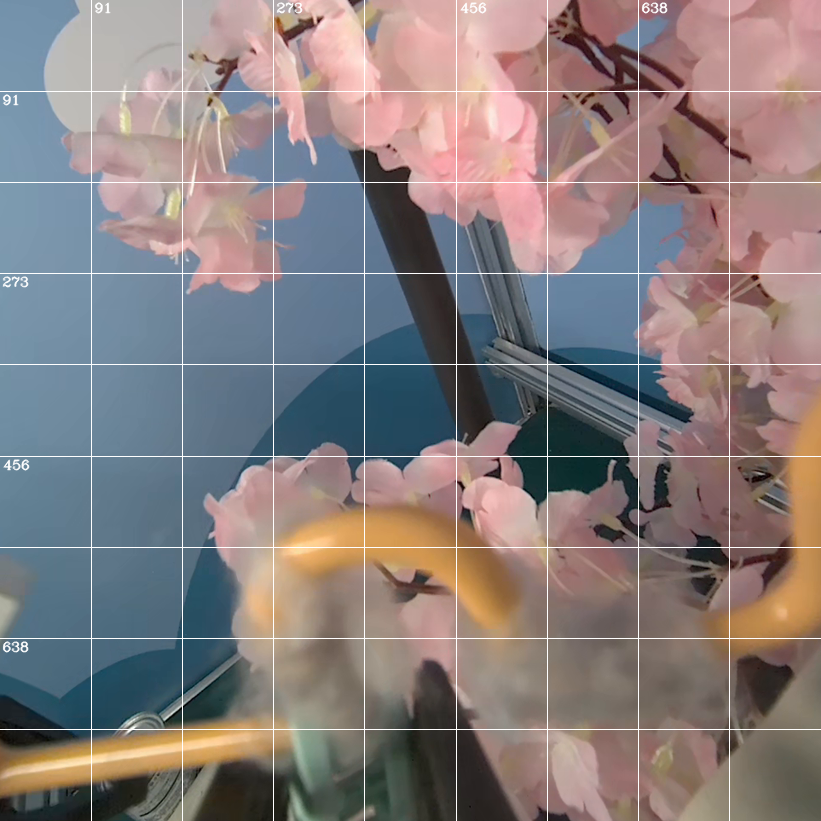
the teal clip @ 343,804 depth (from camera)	3.0 in
